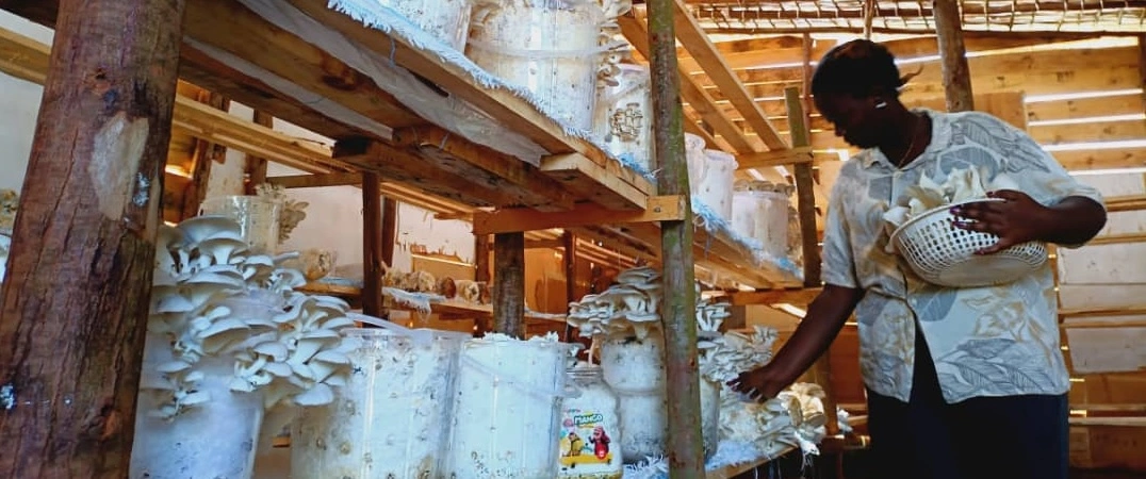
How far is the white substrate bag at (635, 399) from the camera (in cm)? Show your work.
Edges: (628, 336), (641, 459)
Real size: about 28.8 cm
Size in the image = sqrt((641 - 628)^2 + (459 - 336)^2) = 124 px
Focal length: about 770 px
Depth = focal length * real size / size in the image = 770 * 28.8 / 124 = 178.8 cm
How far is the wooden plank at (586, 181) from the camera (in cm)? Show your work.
Edges: (546, 156), (638, 209)
Real size: about 20.0 cm
Size in the image = sqrt((638 - 546)^2 + (209 - 156)^2) = 106 px
Depth = focal length * real size / size in the image = 770 * 20.0 / 106 = 145.3 cm
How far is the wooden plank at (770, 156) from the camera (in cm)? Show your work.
Edges: (737, 163), (813, 153)
Real size: about 34.0 cm
Size in the image = sqrt((813 - 737)^2 + (163 - 153)^2) = 77 px
Depth = focal length * real size / size in the image = 770 * 34.0 / 77 = 340.0 cm
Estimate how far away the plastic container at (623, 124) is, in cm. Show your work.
Edges: (639, 65), (645, 173)
Real size: about 25.8 cm
Size in the image = sqrt((645 - 639)^2 + (173 - 65)^2) = 108 px
Depth = focal length * real size / size in the image = 770 * 25.8 / 108 = 183.9 cm
